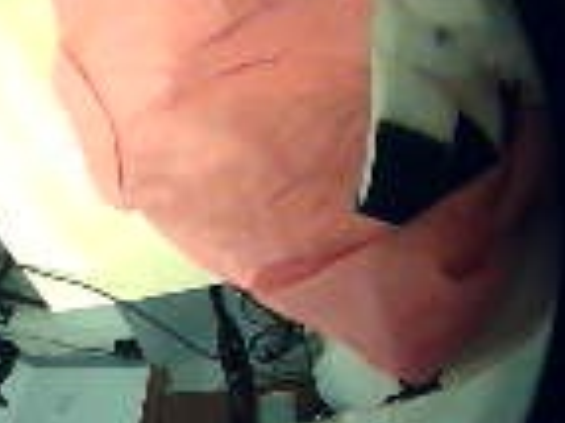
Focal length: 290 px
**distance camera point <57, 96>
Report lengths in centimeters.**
Close to 23.8 centimeters.

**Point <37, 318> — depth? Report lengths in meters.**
Depth: 1.283 meters.

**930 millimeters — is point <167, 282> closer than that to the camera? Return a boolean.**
true

